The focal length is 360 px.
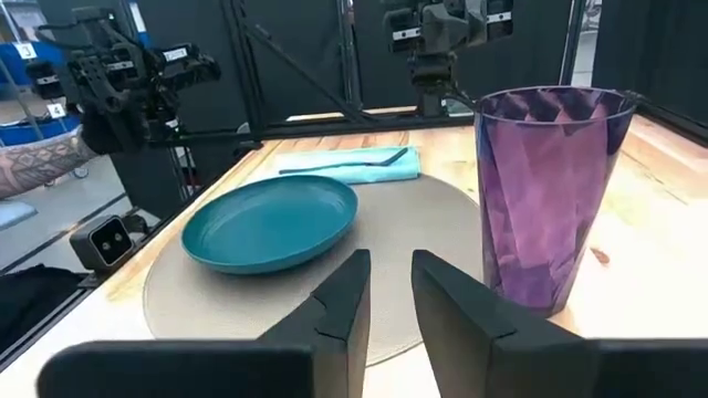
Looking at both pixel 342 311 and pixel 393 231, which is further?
pixel 393 231

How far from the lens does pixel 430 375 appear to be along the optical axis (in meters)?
0.24

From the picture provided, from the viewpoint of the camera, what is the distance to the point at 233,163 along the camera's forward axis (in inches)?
25.79

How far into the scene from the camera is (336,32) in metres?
1.05

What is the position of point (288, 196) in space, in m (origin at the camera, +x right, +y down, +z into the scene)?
(-0.091, -0.006, 0.479)

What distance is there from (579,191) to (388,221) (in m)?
0.23

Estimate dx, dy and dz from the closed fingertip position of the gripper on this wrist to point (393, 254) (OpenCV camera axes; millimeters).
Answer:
(26, 35, 250)

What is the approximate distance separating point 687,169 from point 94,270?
0.70 m

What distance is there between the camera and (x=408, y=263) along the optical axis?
344 millimetres

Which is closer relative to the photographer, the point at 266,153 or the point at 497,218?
the point at 497,218

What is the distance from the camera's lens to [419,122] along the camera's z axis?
0.71 metres

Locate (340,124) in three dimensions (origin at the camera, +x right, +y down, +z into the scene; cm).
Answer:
(-3.5, -16.5, 77.2)

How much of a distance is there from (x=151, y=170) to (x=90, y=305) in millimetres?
1951

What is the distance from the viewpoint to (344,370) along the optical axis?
5.0cm

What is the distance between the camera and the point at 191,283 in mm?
358

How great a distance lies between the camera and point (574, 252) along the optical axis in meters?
0.23

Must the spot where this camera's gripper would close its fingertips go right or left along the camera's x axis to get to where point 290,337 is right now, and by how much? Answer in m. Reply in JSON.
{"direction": "left", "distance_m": 0.021}

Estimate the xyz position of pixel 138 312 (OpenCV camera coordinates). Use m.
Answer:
(-0.203, 0.104, 0.330)

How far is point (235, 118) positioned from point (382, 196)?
0.47 m

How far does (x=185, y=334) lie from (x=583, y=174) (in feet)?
1.04

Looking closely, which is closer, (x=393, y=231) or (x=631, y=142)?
(x=393, y=231)

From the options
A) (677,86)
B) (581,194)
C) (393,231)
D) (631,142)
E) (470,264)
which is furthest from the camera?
(677,86)

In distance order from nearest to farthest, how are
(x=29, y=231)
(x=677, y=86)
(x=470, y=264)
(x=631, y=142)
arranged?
(x=470, y=264)
(x=631, y=142)
(x=677, y=86)
(x=29, y=231)

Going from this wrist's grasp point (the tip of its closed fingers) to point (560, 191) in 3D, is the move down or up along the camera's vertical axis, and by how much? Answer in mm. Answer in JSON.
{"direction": "up", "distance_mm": 24}

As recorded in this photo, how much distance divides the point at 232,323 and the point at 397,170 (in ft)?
0.99

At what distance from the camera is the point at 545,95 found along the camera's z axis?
239 millimetres

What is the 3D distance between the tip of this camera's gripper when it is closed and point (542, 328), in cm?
5.4
